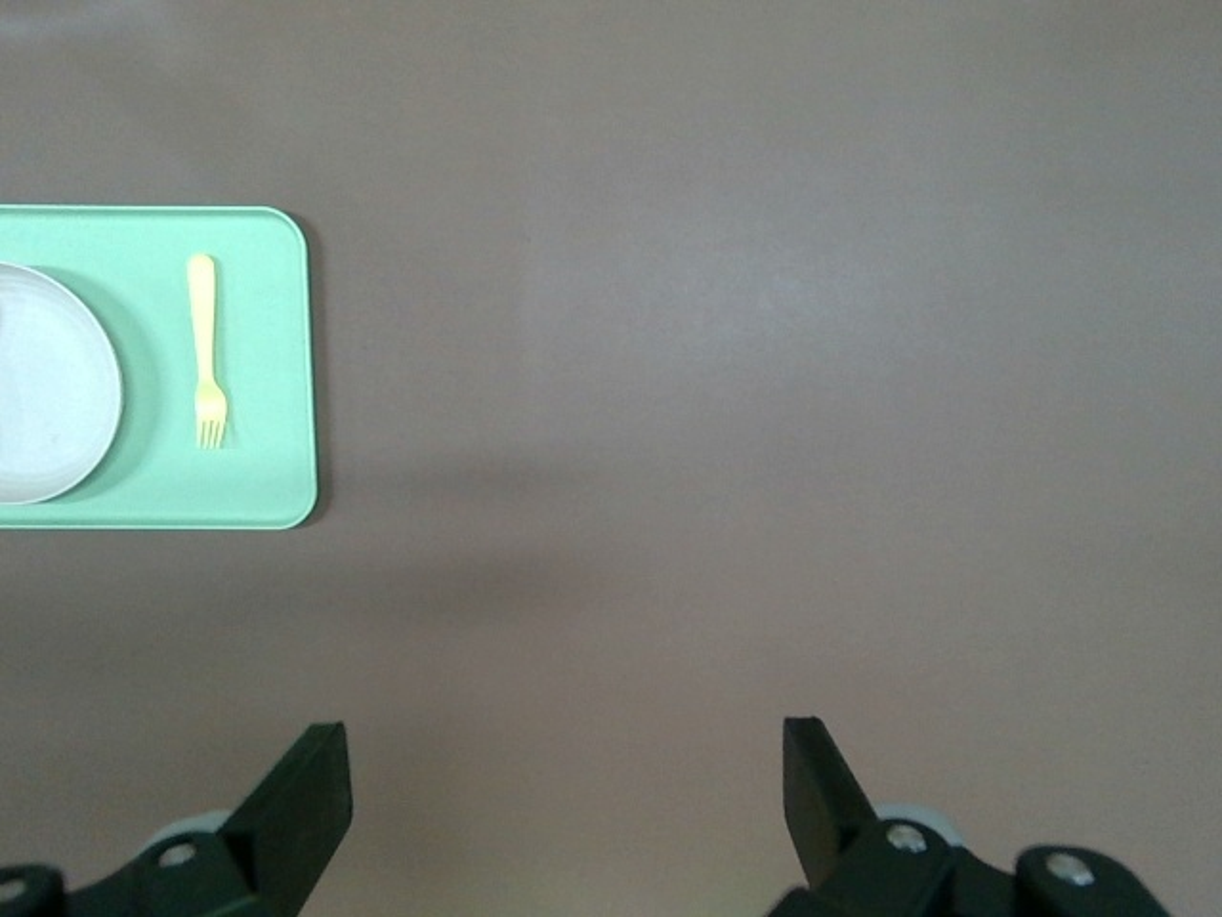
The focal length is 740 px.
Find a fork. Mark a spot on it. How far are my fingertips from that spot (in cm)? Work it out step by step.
Where the fingertips would meet: pixel (567, 730), depth ≈ 16.4 cm
Fork: pixel (201, 268), depth ≈ 60.2 cm
Ahead = object depth - fingertip depth = 60.2 - 16.4 = 43.8 cm
Right of the fingertips ≈ -32.9 cm
Down from the fingertips ≈ -21.8 cm
Distance = √(ahead² + right² + down²) = √(43.8² + (-32.9)² + (-21.8)²) = 59.0 cm
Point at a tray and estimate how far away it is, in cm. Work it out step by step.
Pixel: (121, 256)
Edges: (158, 207), (158, 528)
Size in the image = 528 - 207 = 321 px
True size ≈ 26.7 cm
Distance from the camera = focal length × true size / size in the image = 740 × 26.7 / 321 = 61.6 cm
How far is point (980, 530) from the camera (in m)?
0.631
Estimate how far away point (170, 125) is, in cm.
59.1
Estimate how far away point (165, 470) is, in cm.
62.3
